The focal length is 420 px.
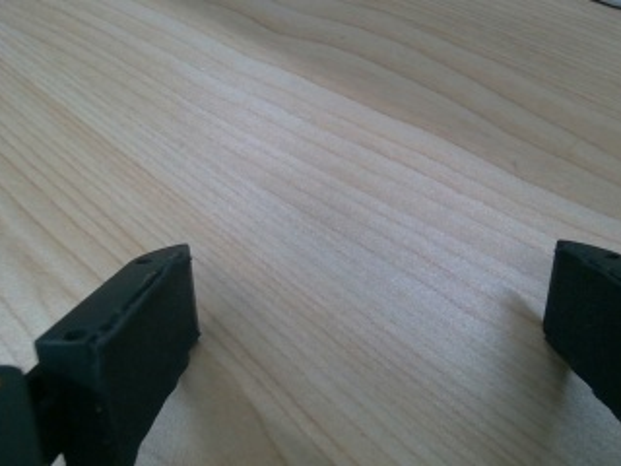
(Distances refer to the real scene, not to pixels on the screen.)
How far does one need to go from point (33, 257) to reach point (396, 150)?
10.5 centimetres

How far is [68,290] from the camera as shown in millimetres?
110

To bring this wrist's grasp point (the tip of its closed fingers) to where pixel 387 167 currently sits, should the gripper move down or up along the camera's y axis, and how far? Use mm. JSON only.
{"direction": "up", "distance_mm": 26}

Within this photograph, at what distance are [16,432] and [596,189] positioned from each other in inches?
5.49

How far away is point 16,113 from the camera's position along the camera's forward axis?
0.141 meters

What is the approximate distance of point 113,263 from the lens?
11.3cm

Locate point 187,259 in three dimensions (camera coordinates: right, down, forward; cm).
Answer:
(-2.4, 0.5, 8.3)

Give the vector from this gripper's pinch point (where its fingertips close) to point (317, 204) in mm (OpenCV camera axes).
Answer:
(-13, -14, 7)

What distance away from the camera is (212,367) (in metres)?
0.099

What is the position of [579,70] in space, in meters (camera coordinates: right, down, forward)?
(0.093, -0.056, 0.140)

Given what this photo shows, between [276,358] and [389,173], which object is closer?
[276,358]

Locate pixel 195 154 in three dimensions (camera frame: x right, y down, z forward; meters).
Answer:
(-0.035, -0.024, 0.130)

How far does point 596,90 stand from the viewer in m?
0.136

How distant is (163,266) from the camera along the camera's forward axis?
77mm

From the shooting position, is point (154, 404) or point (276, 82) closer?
point (154, 404)

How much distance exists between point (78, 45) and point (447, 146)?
5.31 inches

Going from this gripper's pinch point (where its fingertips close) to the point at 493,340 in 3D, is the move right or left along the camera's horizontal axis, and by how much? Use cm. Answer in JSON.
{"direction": "right", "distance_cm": 2.8}

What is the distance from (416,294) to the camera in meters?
0.105

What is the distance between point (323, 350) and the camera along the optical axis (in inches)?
3.90

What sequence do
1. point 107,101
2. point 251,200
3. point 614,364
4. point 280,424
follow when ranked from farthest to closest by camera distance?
point 107,101 > point 251,200 > point 280,424 > point 614,364

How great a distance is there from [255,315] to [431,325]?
0.141 ft

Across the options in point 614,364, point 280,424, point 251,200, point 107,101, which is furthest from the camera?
point 107,101

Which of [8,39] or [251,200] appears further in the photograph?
[8,39]

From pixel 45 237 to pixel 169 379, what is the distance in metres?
0.068

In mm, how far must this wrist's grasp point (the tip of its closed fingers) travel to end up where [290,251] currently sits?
21

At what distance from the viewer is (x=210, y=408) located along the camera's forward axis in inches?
3.71

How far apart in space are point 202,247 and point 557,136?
11.2 centimetres
